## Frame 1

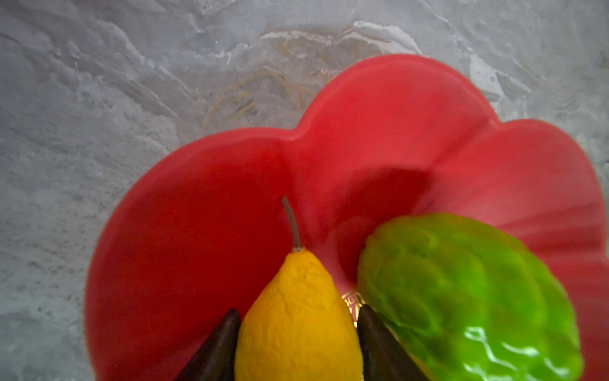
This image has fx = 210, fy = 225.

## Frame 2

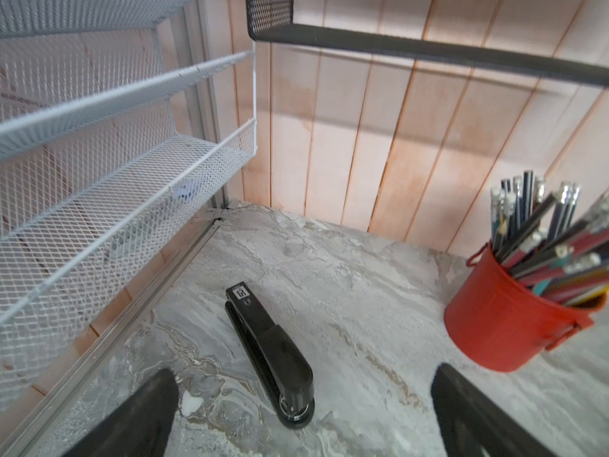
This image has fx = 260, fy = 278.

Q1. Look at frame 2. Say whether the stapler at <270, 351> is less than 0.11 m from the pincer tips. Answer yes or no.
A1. No.

